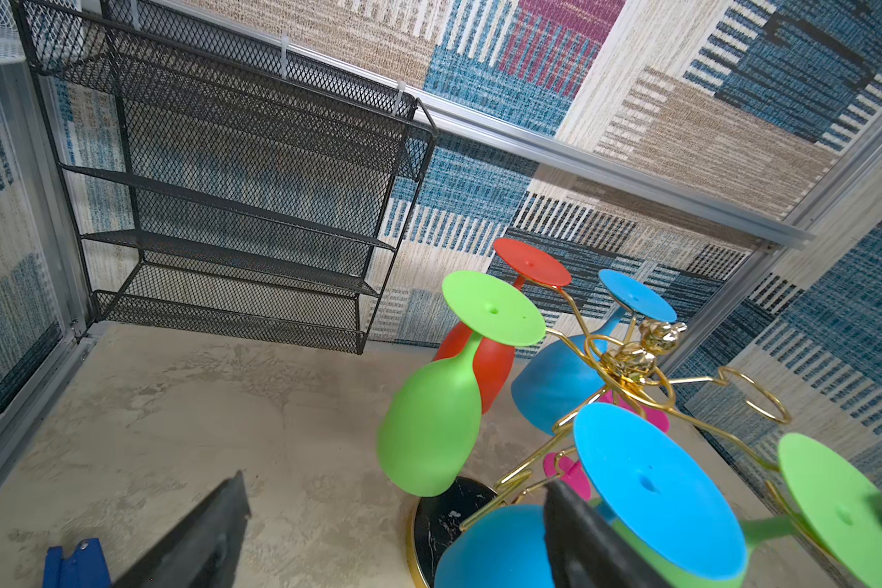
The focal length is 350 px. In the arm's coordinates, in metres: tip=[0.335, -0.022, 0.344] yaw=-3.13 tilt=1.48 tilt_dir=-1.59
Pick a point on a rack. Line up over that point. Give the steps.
Rack: at (270, 214)
Spot straight below the gripper: below the picture
Gap right in the picture ≈ -0.135 m
Gap up in the picture ≈ 0.409 m
Picture right, in the arm's axes = (cos(yaw), sin(yaw)) = (cos(-3.13), sin(-3.13)) = (-1.000, -0.012)
Picture up, in the arm's axes = (-sin(yaw), cos(yaw)) = (0.012, -1.000)
Move = gap right × picture right + gap up × picture up = -0.135 × (-1.000, -0.012) + 0.409 × (0.012, -1.000) = (0.140, -0.407) m
Goal = tip + move = (0.335, -0.022) + (0.140, -0.407) = (0.475, -0.429) m
Length of the move = √(0.140² + (-0.407)²) = 0.430 m
Lined up before moving (within 0.02 m)? 0.430 ≥ 0.02, so no
